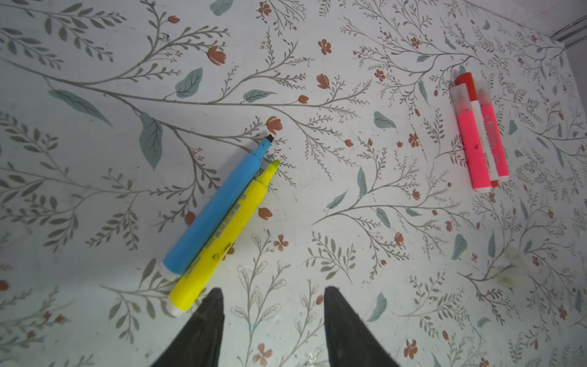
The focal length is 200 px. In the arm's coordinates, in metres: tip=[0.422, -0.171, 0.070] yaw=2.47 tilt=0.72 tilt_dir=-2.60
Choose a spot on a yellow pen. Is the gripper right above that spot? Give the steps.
Yellow pen: pixel (192, 282)
Where the gripper would land: (248, 270)
Error right in the picture: about -0.038 m
Error up in the picture: about -0.002 m
Picture right, in the arm's axes = (cos(yaw), sin(yaw)) = (cos(2.47), sin(2.47)) = (-0.783, 0.622)
Picture up, in the arm's axes = (-sin(yaw), cos(yaw)) = (-0.622, -0.783)
Move = error right * picture right + error up * picture up = -0.038 * (-0.783, 0.622) + (-0.002) * (-0.622, -0.783) = (0.031, -0.022) m
Goal = tip + move = (0.422, -0.171) + (0.031, -0.022) = (0.453, -0.193) m
Distance to move = sqrt(0.031^2 + (-0.022)^2) = 0.038 m
Lined up (within 0.02 m)? 0.038 >= 0.02, so no
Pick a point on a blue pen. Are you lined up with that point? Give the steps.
Blue pen: pixel (188, 246)
Where the gripper would land: (248, 270)
Error right in the picture: about -0.043 m
Error up in the picture: about 0.020 m
Picture right, in the arm's axes = (cos(yaw), sin(yaw)) = (cos(2.47), sin(2.47)) = (-0.783, 0.622)
Picture up, in the arm's axes = (-sin(yaw), cos(yaw)) = (-0.622, -0.783)
Move = error right * picture right + error up * picture up = -0.043 * (-0.783, 0.622) + 0.020 * (-0.622, -0.783) = (0.021, -0.042) m
Goal = tip + move = (0.422, -0.171) + (0.021, -0.042) = (0.443, -0.213) m
Distance to move = sqrt(0.021^2 + (-0.042)^2) = 0.047 m
Lined up (within 0.02 m)? 0.047 >= 0.02, so no
